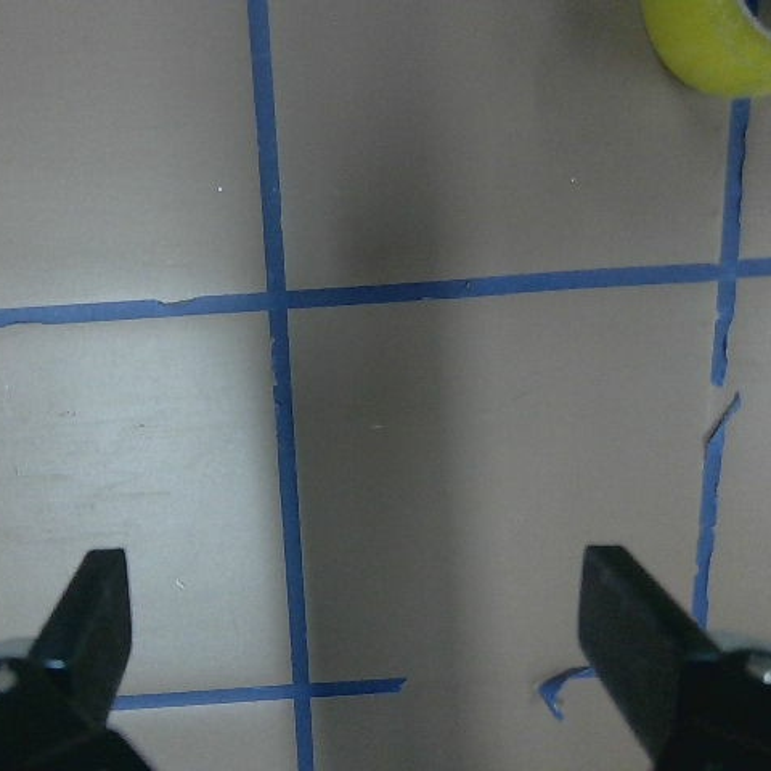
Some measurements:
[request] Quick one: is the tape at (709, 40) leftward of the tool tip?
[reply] No.
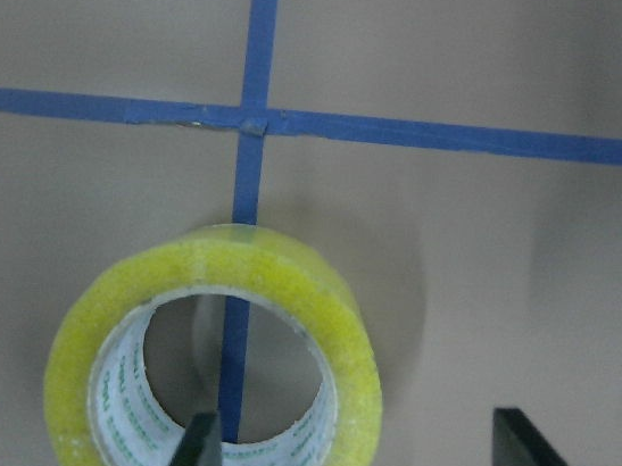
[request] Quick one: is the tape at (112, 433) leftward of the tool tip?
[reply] Yes.
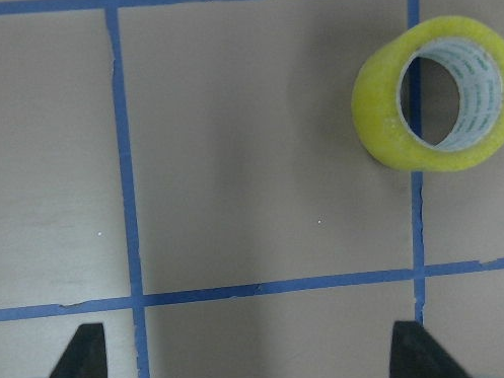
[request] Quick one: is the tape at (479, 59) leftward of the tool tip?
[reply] No.
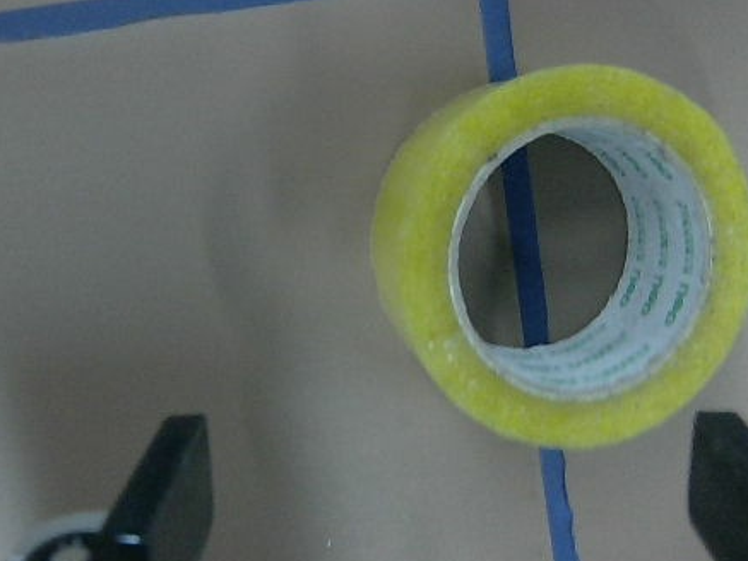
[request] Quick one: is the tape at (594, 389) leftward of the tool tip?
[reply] No.
